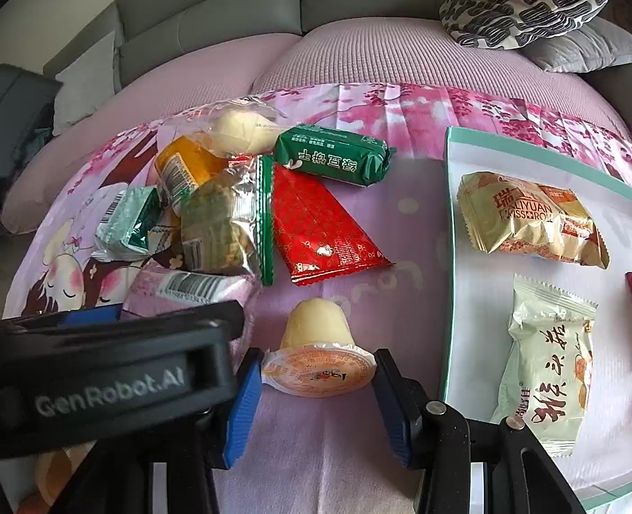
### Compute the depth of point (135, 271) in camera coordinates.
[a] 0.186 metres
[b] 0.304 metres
[a]

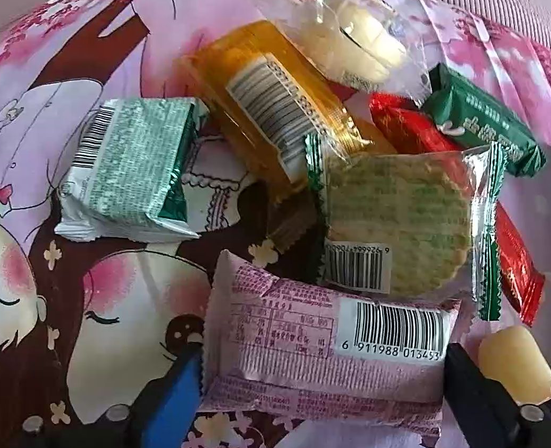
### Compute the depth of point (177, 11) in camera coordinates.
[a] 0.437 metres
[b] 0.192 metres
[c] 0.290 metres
[b]

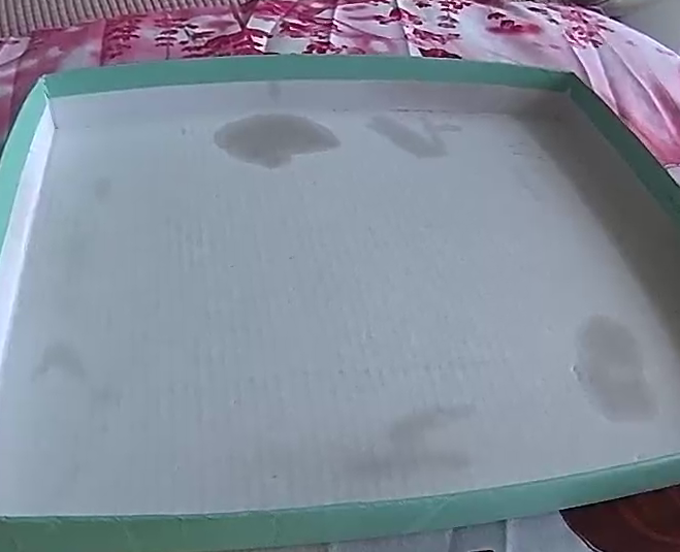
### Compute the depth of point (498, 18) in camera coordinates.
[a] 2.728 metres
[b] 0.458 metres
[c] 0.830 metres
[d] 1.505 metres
[b]

